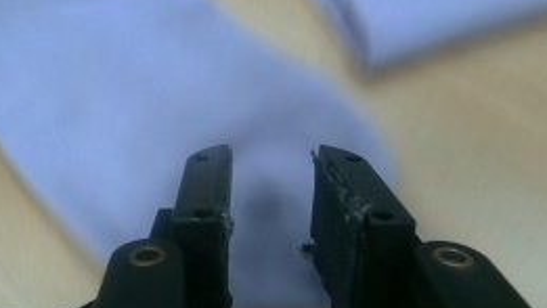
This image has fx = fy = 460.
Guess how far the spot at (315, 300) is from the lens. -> About 12.2 centimeters
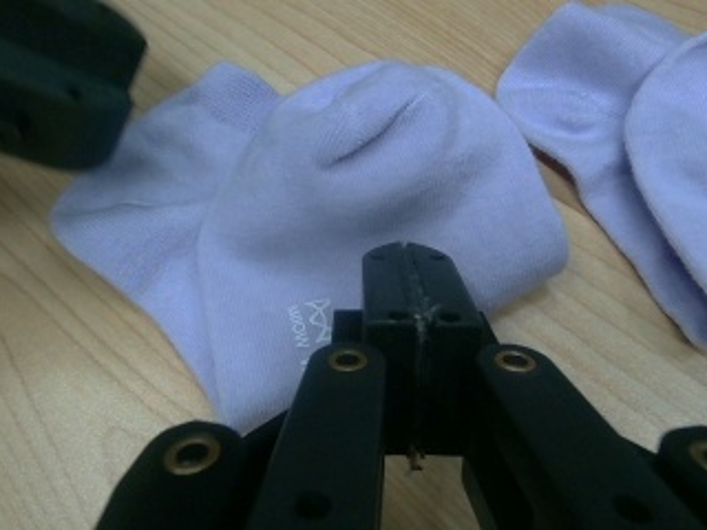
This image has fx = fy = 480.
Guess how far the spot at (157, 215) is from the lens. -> About 12.6 centimeters
